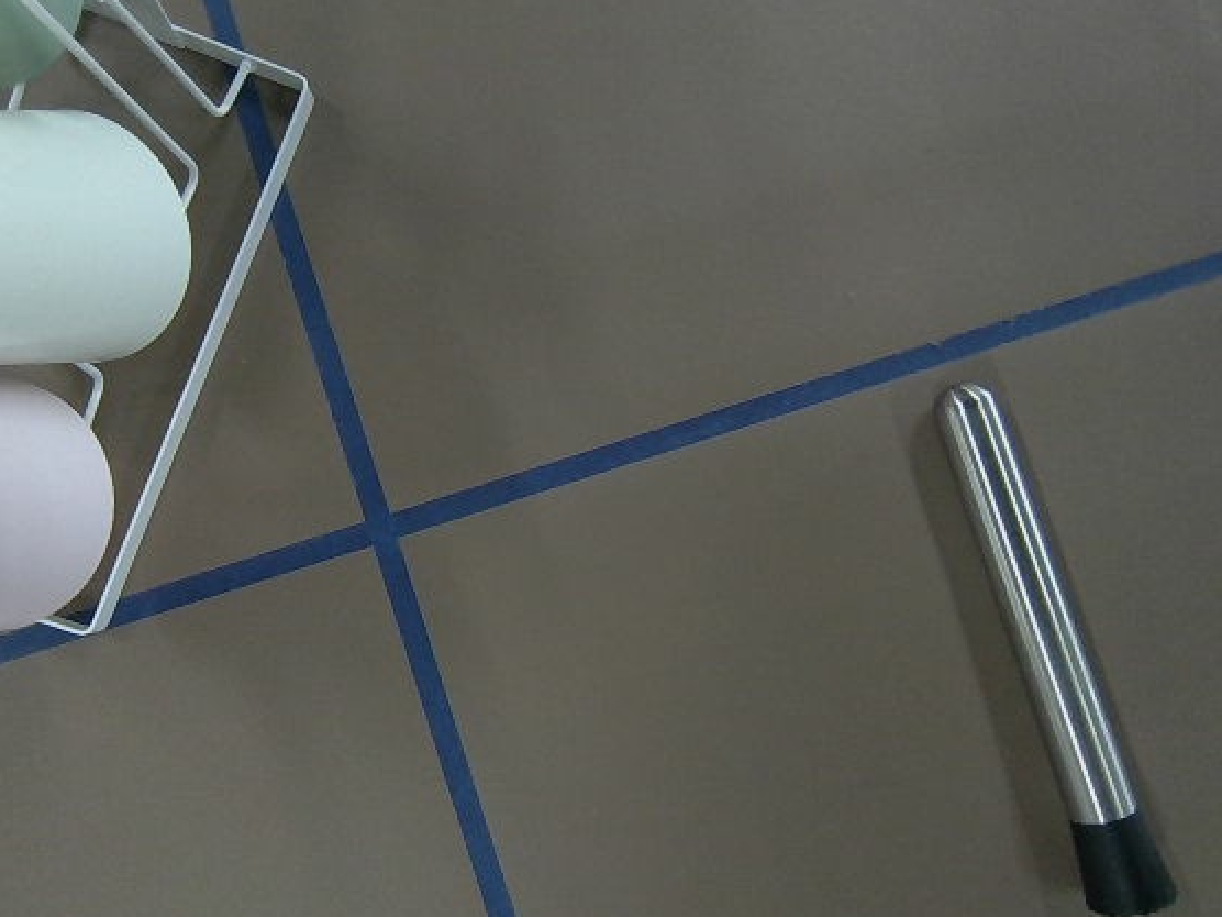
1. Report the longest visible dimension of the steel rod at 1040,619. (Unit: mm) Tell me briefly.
At full length, the steel rod at 1040,619 measures close to 213 mm.
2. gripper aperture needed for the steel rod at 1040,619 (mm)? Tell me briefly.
A gripper closing on the steel rod at 1040,619 needs an opening of about 28 mm.
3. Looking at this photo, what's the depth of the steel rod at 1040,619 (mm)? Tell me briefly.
The estimated depth of the steel rod at 1040,619 from the camera is 398 mm.
